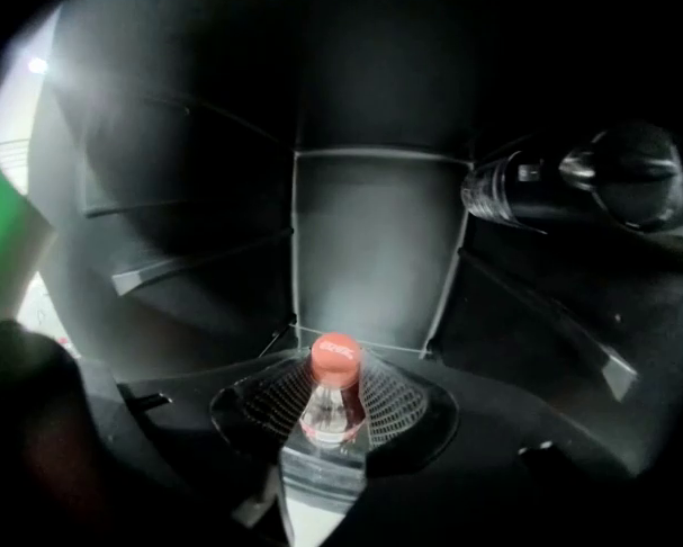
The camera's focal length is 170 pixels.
The camera sees pixel 270,328 at a depth of 32.5 cm.
Ranking pixel 219,342 and pixel 279,278 by depth, the farther comes out as pixel 279,278.
In camera coordinates, pixel 294,240 has a depth of 35.6 cm.
From the lens, pixel 386,111 is about 16.0 cm away.
Between pixel 281,340 and pixel 189,365, the greater distance from the camera belongs to pixel 281,340.
The 3D distance between pixel 219,342 and pixel 189,365 comes to 5.4 cm.
